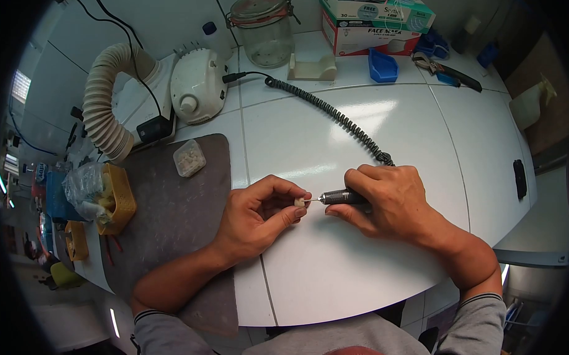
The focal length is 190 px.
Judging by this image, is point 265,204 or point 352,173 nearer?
point 352,173

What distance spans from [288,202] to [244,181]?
8.3cm

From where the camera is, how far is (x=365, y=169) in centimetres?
23.7

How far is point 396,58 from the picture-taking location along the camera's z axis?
1.048 feet

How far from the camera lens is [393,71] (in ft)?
0.981

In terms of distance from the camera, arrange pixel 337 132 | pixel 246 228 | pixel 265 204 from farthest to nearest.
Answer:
pixel 337 132 → pixel 265 204 → pixel 246 228

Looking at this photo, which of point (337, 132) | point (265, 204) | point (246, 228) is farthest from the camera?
point (337, 132)

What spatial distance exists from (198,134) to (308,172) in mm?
220

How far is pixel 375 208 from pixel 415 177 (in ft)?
0.251

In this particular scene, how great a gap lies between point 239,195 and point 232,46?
1.194 ft

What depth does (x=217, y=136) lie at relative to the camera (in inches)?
12.77

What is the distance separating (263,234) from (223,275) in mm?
139

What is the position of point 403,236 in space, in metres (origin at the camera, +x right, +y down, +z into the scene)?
(0.149, 0.075, 0.197)

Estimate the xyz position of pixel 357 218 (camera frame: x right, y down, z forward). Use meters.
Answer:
(0.094, 0.053, 0.228)

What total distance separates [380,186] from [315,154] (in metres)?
0.126

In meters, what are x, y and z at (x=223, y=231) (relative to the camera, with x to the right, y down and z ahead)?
(-0.078, 0.070, 0.229)

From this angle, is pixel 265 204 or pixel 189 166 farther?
pixel 189 166

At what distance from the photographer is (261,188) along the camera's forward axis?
0.742 feet

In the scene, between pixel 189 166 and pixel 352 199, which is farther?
pixel 189 166

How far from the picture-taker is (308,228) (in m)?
0.279

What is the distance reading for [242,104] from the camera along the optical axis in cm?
33.3

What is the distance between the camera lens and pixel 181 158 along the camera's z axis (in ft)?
1.056

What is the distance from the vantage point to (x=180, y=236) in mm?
293
